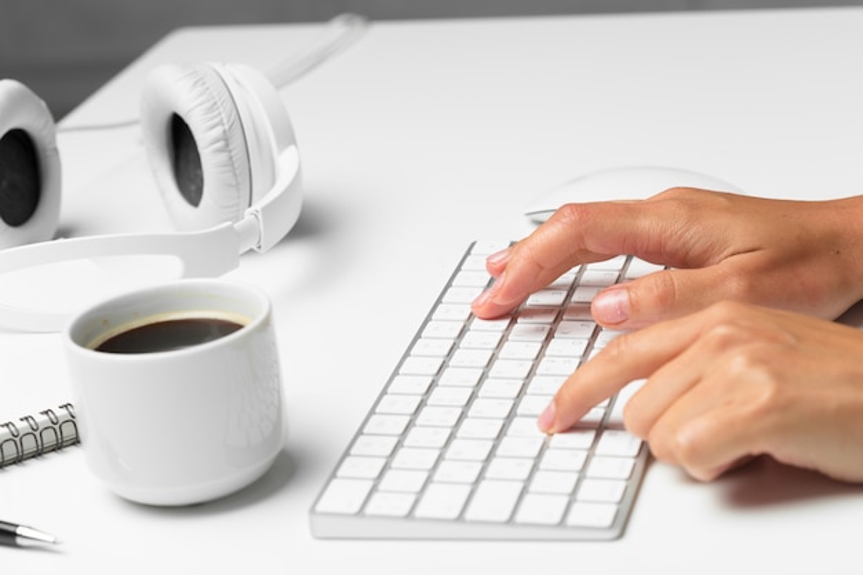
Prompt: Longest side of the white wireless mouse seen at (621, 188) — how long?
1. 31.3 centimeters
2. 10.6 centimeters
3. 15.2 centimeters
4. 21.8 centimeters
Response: 2. 10.6 centimeters

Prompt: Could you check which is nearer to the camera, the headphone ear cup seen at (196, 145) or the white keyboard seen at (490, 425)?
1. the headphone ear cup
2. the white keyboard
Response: 2. the white keyboard

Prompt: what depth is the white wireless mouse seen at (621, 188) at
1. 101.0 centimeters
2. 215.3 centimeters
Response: 1. 101.0 centimeters

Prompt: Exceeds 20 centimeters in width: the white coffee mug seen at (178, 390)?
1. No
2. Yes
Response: 1. No

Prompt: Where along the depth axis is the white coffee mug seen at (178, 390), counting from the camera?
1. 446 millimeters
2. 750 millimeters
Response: 2. 750 millimeters

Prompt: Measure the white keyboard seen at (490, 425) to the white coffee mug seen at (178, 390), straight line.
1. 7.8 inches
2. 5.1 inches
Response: 2. 5.1 inches

